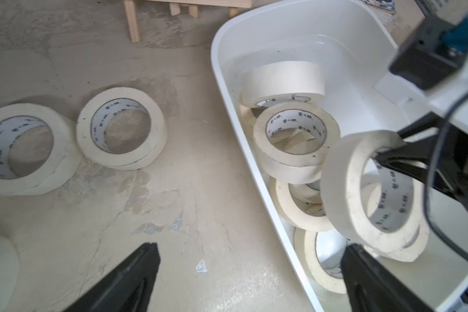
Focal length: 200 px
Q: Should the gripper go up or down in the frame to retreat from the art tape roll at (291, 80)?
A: down
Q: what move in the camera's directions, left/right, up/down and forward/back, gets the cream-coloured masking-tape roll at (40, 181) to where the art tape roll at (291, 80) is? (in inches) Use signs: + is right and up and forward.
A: (+12, +5, -1)
